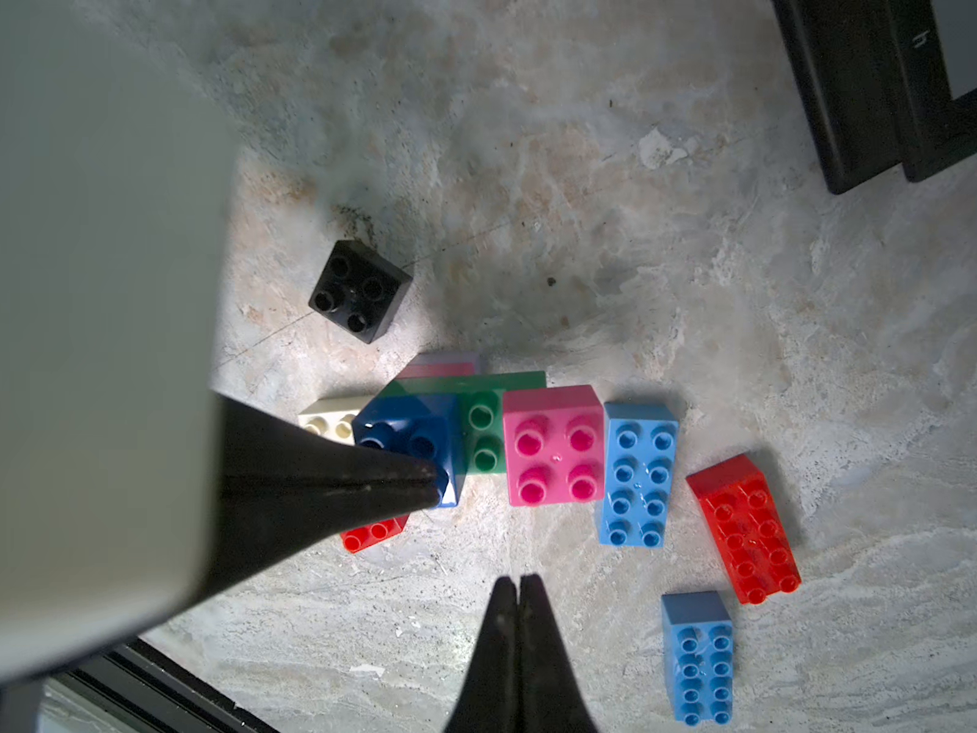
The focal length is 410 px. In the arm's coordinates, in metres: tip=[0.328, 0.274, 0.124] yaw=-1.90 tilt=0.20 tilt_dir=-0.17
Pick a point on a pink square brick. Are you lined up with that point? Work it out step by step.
Pink square brick: at (554, 421)
Spot straight below the gripper: (516, 503)
Error right in the picture ≈ 0.012 m
Error up in the picture ≈ 0.024 m
Picture right, in the arm's axes = (cos(yaw), sin(yaw)) = (cos(-1.90), sin(-1.90)) = (-0.323, -0.946)
Picture up, in the arm's axes = (-sin(yaw), cos(yaw)) = (0.946, -0.323)
Move = error right × picture right + error up × picture up = 0.012 × (-0.323, -0.946) + 0.024 × (0.946, -0.323) = (0.019, -0.019) m
Goal = tip + move = (0.328, 0.274) + (0.019, -0.019) = (0.347, 0.255) m
Distance to move = √(0.019² + (-0.019)²) = 0.027 m
Lined up (within 0.02 m)? 0.027 ≥ 0.02, so no
